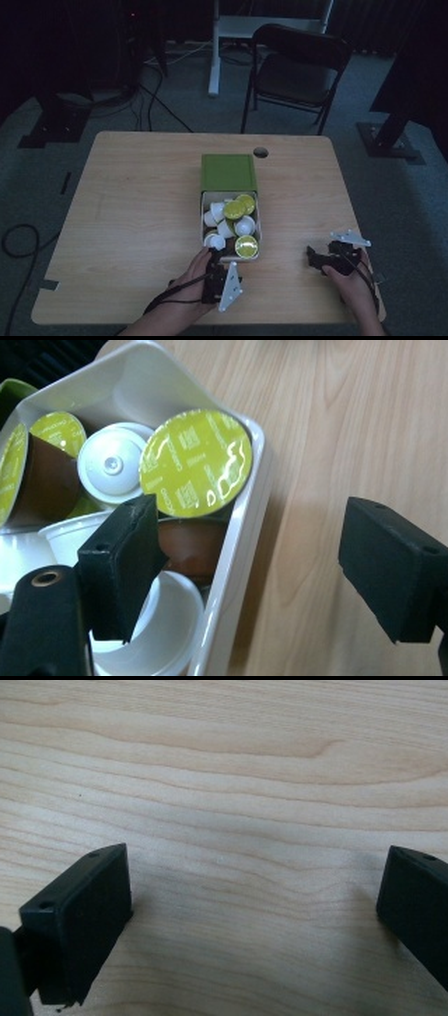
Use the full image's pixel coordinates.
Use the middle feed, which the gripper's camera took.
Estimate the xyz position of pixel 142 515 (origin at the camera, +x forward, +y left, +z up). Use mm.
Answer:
(89, 24, -2)

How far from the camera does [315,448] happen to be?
190 millimetres

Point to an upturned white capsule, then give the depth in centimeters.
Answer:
(160, 630), 11.2 centimeters

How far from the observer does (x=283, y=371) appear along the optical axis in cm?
23.6

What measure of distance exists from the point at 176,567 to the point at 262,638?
0.061 m

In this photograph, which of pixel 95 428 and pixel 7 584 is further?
pixel 95 428

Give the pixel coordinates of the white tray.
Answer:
(255, 480)

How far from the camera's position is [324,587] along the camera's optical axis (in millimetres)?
152

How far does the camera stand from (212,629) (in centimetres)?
11.4

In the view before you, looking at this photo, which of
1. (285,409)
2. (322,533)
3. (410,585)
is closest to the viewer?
(410,585)

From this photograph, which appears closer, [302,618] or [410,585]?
[410,585]

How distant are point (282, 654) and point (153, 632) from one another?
0.243ft

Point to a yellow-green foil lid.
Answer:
[196,472]

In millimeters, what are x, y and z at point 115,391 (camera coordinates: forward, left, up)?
(149, 54, 58)

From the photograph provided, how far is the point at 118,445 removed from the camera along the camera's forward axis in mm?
144

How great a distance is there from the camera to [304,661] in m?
0.144

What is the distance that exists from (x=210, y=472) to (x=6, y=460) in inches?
4.02

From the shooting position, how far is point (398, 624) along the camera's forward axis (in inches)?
2.91

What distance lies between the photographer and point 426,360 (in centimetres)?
17.0

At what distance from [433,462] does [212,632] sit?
0.426 ft
